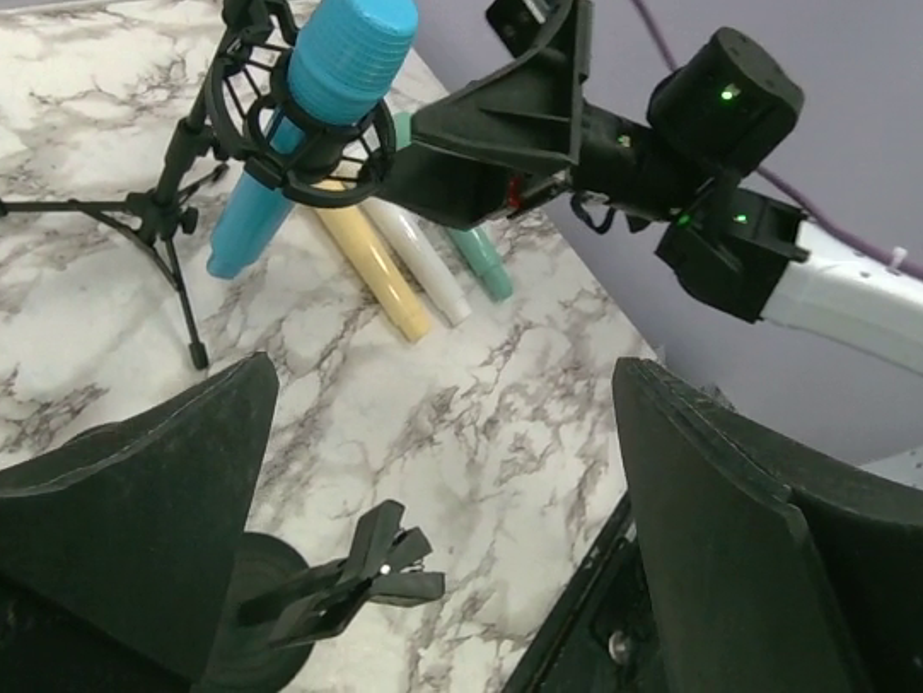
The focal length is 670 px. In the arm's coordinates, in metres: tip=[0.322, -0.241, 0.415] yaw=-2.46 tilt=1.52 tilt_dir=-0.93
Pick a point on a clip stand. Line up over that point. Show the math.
Clip stand: pixel (388, 552)
Where the gripper would land: (124, 631)
Offset right in the picture ≈ 0.072 m
Offset up in the picture ≈ 0.011 m
Picture right, in the arm's axes = (cos(yaw), sin(yaw)) = (cos(-2.46), sin(-2.46)) = (-0.777, -0.630)
Picture up, in the arm's axes = (-sin(yaw), cos(yaw)) = (0.630, -0.777)
Move = offset right × picture right + offset up × picture up = 0.072 × (-0.777, -0.630) + 0.011 × (0.630, -0.777) = (-0.049, -0.054) m
Target = tip + move = (0.322, -0.241) + (-0.049, -0.054) = (0.273, -0.295) m
Distance to move = √((-0.049)² + (-0.054)²) = 0.073 m
Lined up already (within 0.02 m)? 0.073 ≥ 0.02, so no
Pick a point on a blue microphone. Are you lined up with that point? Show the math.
Blue microphone: pixel (354, 45)
Where the gripper would land: (124, 631)
Offset right in the picture ≈ -0.019 m (measured in the arm's xy plane; from this camera angle, the point appears right of the landing spot)
Offset up in the picture ≈ 0.175 m
Picture right, in the arm's axes = (cos(yaw), sin(yaw)) = (cos(-2.46), sin(-2.46)) = (-0.777, -0.630)
Picture up, in the arm's axes = (-sin(yaw), cos(yaw)) = (0.630, -0.777)
Move = offset right × picture right + offset up × picture up = -0.019 × (-0.777, -0.630) + 0.175 × (0.630, -0.777) = (0.125, -0.124) m
Target = tip + move = (0.322, -0.241) + (0.125, -0.124) = (0.447, -0.365) m
Distance to move = √(0.125² + (-0.124)²) = 0.176 m
Lined up (within 0.02 m)? 0.176 ≥ 0.02, so no
